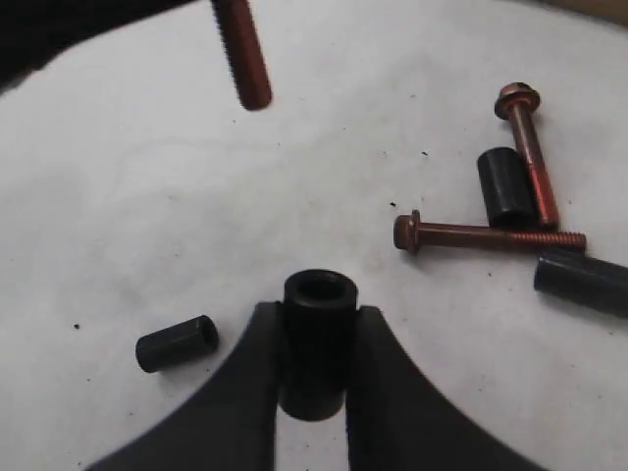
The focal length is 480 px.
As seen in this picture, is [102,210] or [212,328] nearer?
[212,328]

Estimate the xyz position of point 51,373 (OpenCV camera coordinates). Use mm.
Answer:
(-145, 88, 268)

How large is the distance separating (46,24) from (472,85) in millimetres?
215

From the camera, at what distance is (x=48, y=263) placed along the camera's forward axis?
31.8cm

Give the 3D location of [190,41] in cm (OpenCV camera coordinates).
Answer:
(-10.1, -14.3, 39.8)

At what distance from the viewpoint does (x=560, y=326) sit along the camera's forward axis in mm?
184

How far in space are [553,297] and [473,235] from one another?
38 mm

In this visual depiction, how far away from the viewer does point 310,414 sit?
114mm

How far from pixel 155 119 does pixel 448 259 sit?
247 mm

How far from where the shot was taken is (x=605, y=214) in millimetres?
199

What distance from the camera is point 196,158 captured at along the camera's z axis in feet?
1.042

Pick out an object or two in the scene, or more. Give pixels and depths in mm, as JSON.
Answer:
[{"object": "sleeve", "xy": [319, 345], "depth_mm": 106}]

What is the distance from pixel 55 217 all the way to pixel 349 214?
0.222 metres

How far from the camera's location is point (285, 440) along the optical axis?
20.0 cm

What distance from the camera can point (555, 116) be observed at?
232mm

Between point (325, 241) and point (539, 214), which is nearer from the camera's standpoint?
point (539, 214)

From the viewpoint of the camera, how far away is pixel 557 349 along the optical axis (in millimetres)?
180

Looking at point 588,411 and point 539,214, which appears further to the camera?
point 539,214
